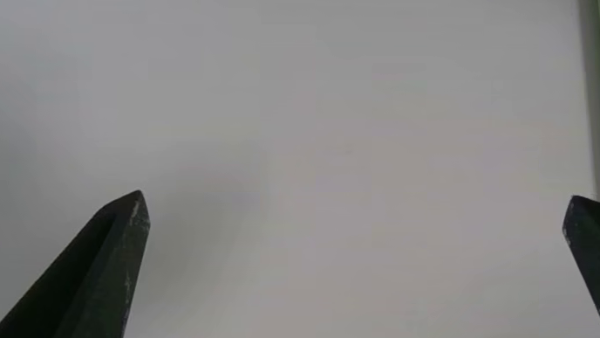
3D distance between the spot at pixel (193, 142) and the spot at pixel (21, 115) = 94 millimetres
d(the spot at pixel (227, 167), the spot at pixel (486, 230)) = 142 millimetres
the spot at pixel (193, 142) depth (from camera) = 307 millimetres
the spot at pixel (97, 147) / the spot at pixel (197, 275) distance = 88 millimetres
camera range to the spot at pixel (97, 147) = 305 millimetres
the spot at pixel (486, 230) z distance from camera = 296 millimetres
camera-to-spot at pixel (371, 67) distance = 322 millimetres
